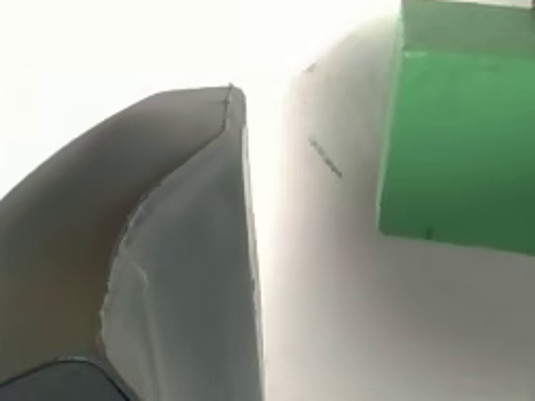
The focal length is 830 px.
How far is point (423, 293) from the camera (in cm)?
21.9
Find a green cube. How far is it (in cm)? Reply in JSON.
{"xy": [497, 128], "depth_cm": 15.5}
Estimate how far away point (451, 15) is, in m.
0.174
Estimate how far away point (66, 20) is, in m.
0.204
